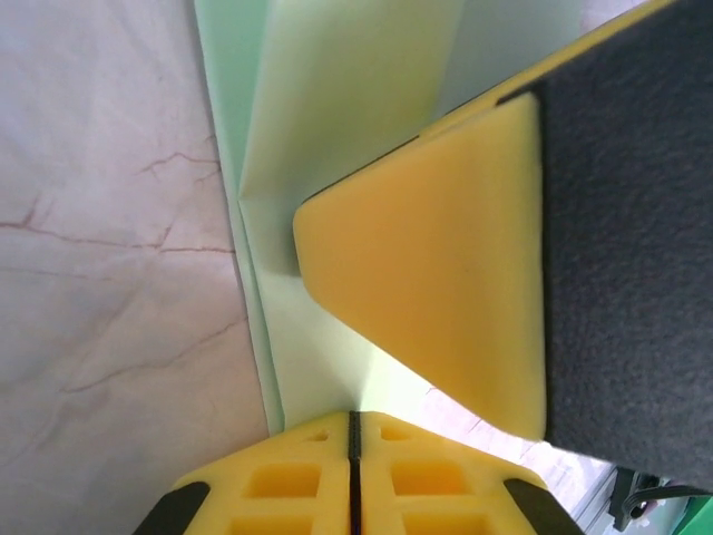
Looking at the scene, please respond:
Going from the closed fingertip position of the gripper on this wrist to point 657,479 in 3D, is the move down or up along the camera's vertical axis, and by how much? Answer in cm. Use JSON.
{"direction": "down", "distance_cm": 11.8}

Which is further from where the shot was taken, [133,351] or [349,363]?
[349,363]

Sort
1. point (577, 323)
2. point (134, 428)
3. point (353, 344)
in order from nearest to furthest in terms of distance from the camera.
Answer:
point (577, 323), point (134, 428), point (353, 344)

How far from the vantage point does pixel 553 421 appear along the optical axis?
0.045m

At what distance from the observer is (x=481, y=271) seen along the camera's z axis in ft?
0.139

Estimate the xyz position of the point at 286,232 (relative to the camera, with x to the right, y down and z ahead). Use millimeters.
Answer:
(-10, -6, 71)

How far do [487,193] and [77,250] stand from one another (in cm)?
4.7

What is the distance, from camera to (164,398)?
0.065 meters

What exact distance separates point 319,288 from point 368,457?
2.8 centimetres

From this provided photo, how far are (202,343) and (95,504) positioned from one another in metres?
0.027

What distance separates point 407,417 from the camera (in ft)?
0.358

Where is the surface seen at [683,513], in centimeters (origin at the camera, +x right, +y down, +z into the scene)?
(48.3, 35.4, 62.9)

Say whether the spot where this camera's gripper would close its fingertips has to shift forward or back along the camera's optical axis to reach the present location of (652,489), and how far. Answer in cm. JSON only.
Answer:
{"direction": "forward", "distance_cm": 19.9}

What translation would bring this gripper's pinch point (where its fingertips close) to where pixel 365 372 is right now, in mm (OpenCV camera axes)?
(3, -13, 1)

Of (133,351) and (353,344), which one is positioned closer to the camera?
(133,351)

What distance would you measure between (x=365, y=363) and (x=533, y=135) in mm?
66

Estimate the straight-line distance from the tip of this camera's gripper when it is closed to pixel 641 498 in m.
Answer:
0.300

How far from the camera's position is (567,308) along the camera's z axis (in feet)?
0.133

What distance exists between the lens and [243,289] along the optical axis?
6.9 centimetres

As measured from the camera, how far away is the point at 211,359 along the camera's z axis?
0.068m

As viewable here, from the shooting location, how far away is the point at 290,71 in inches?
2.53

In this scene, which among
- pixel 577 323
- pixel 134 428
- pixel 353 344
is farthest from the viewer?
pixel 353 344

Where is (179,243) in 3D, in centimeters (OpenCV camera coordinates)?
(-2.3, -0.4, 6.0)

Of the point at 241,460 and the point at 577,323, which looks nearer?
the point at 577,323

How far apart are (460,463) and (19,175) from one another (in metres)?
0.069

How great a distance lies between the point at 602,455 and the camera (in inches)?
1.75
